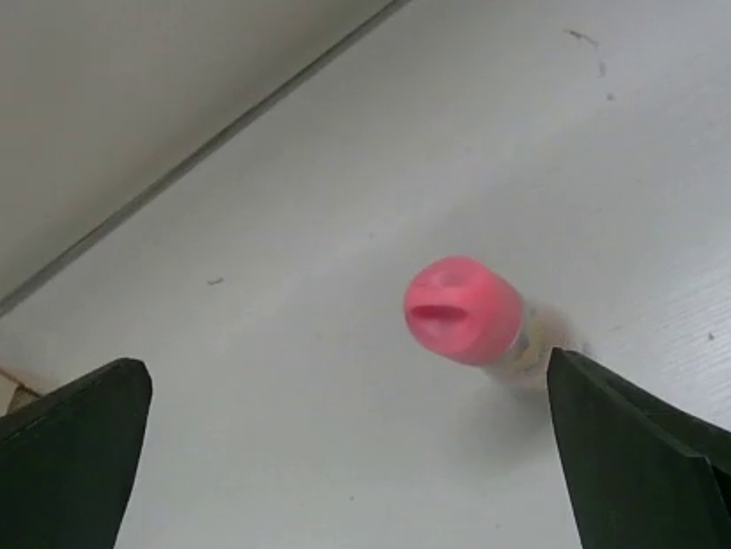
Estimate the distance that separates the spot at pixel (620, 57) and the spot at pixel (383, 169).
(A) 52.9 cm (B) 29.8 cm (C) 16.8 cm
C
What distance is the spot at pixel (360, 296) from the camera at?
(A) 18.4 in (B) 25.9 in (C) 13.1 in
A
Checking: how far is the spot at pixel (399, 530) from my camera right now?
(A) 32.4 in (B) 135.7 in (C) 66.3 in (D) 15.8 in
D
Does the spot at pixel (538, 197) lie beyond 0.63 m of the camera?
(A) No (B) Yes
A
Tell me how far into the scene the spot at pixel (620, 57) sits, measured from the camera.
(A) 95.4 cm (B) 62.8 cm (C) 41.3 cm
C
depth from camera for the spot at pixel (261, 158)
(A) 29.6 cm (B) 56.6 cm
B
